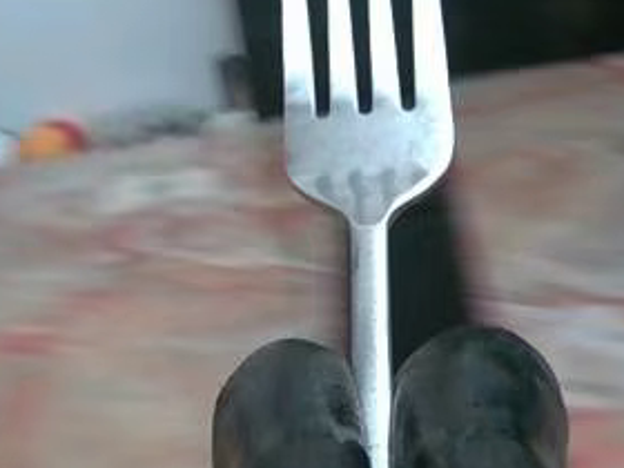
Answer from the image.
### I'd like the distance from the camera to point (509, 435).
79 mm

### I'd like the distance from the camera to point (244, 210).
690 mm

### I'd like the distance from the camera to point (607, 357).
385 mm

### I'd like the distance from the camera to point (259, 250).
598 mm

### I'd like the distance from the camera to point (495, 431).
79 mm

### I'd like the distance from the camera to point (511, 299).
449 mm

